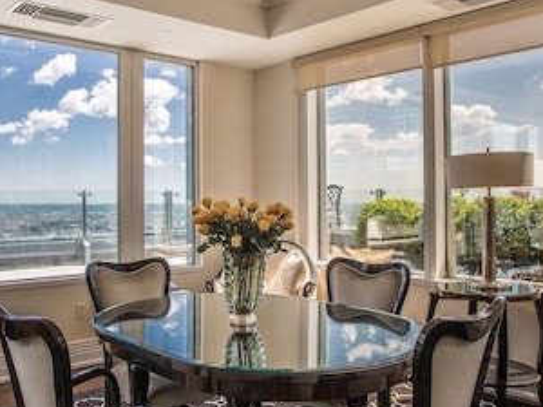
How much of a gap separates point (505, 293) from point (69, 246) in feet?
10.4

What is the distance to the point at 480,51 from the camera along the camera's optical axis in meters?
4.01

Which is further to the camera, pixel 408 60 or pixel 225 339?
pixel 408 60

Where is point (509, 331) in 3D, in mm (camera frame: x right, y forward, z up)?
(1531, 3901, -827)

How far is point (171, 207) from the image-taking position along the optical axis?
17.1 ft

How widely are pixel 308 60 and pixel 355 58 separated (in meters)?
0.50

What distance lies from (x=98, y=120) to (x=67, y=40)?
0.65 metres

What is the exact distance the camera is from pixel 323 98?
532 centimetres

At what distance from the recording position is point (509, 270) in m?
4.05

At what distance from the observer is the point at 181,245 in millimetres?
5267

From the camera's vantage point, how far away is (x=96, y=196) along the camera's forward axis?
4.78 m

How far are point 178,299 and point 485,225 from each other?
189 cm

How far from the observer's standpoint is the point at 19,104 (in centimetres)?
443

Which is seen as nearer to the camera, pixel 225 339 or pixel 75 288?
pixel 225 339

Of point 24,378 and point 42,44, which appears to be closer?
point 24,378

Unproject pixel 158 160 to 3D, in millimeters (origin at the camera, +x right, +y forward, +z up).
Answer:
(-977, 5115, 375)

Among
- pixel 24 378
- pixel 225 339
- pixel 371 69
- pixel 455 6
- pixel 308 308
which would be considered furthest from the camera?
pixel 371 69

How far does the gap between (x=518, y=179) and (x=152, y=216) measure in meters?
2.95

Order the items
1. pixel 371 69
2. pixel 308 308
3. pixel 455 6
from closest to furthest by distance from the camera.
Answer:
1. pixel 308 308
2. pixel 455 6
3. pixel 371 69

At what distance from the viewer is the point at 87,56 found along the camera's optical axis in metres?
4.73

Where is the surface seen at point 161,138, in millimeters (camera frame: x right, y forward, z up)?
(-951, 5144, 565)

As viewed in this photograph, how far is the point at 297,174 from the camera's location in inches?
211

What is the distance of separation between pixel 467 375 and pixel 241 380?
0.70 m
